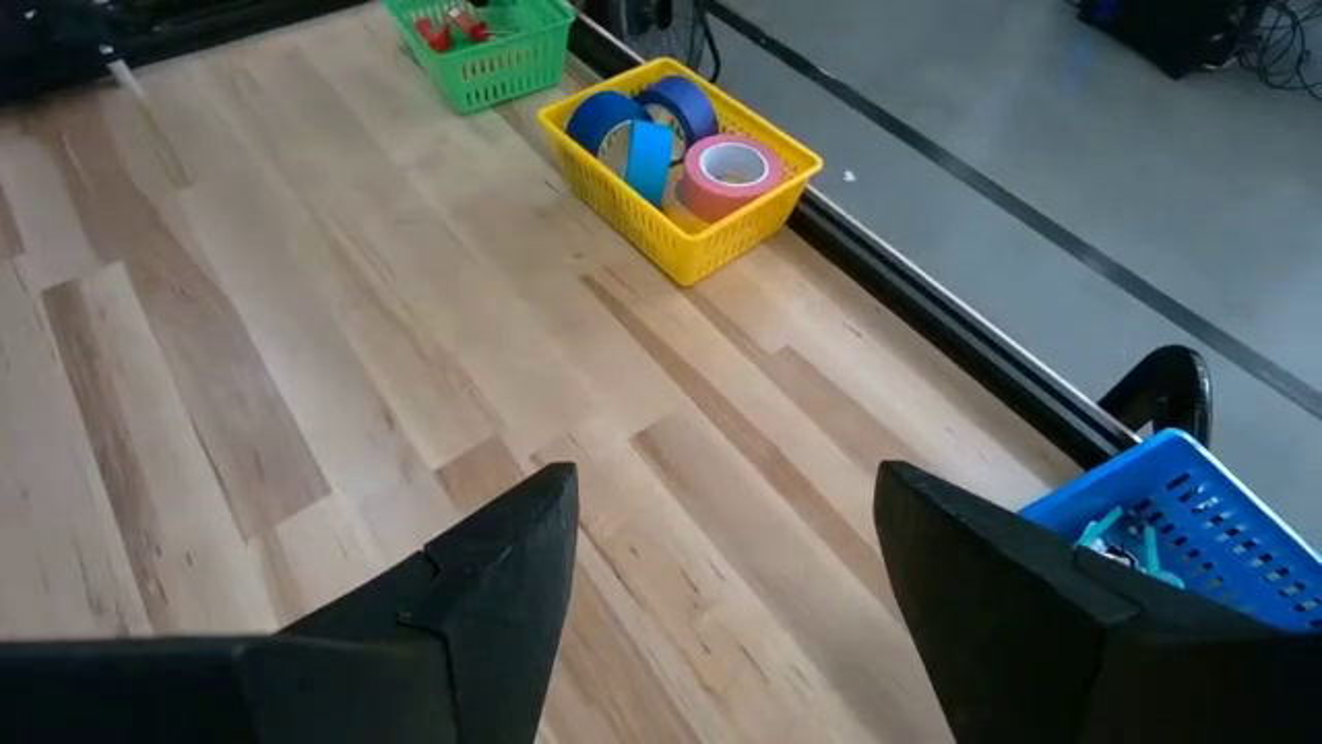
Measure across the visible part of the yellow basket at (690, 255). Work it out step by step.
True span ≈ 11.7 cm
Edges: (612, 223), (725, 94)
Span in pixels = √((725 - 612)² + (223 - 94)²) = 171 px
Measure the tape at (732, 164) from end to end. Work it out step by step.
True span ≈ 6.4 cm
Edges: (678, 198), (766, 148)
Span in pixels = √((766 - 678)² + (198 - 148)²) = 101 px
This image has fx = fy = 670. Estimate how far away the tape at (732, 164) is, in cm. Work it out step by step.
Distance from the camera = focal length × true span / span in pixels = 670 × 6.4 / 101 = 42.5 cm
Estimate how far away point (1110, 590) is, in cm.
6.4
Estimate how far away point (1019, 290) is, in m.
1.629
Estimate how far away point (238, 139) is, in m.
0.484
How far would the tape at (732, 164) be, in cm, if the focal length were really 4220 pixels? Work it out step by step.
Distance from the camera = focal length × true span / span in pixels = 4220 × 6.4 / 101 = 267.4 cm
